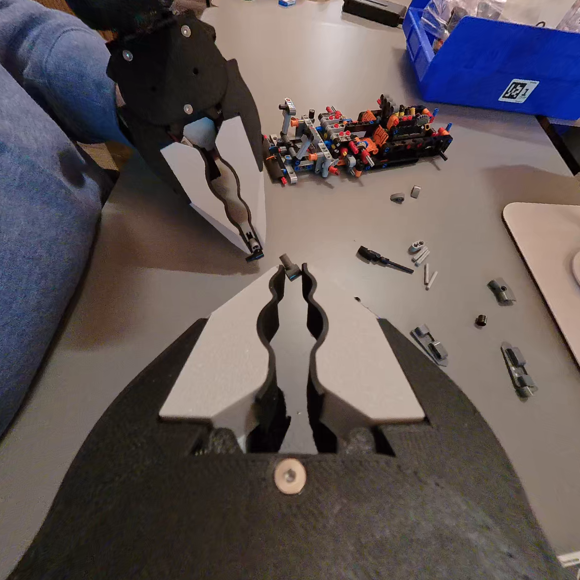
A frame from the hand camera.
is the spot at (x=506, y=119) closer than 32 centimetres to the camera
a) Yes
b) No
b
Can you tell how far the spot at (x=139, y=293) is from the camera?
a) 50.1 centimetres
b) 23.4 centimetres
b
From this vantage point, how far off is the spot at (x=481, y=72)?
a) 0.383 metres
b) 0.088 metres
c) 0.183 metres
a
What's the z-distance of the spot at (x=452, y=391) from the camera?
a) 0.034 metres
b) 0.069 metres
b
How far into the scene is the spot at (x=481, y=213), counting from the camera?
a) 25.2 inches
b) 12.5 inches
b
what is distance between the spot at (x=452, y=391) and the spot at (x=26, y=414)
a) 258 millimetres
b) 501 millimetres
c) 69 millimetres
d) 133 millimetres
a
